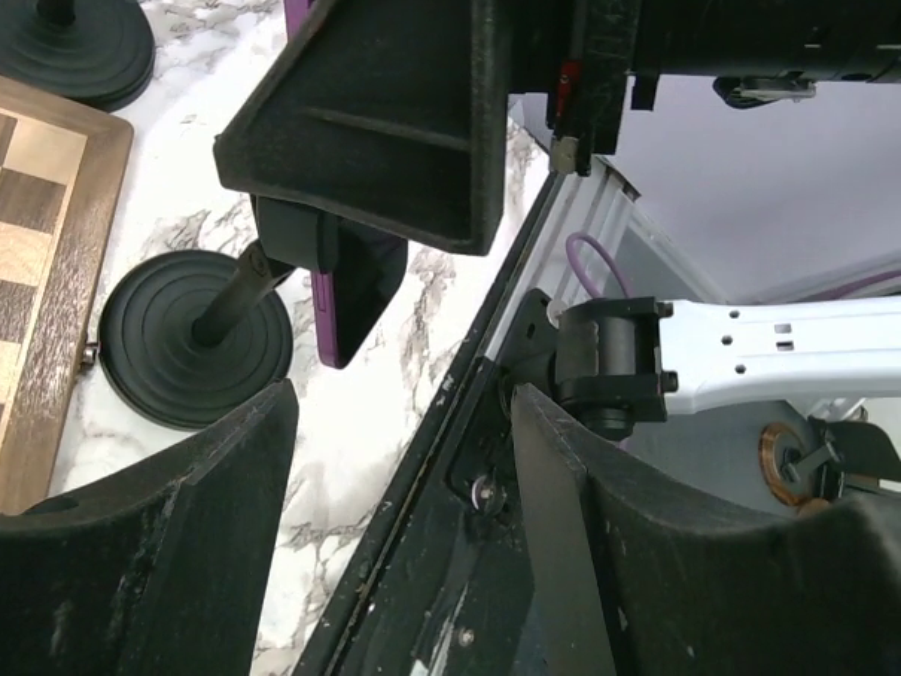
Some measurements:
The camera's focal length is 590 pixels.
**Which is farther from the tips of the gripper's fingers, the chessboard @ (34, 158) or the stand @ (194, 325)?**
chessboard

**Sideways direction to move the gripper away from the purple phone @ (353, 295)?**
right

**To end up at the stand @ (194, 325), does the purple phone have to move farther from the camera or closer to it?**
farther

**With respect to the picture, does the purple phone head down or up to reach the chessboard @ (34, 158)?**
up

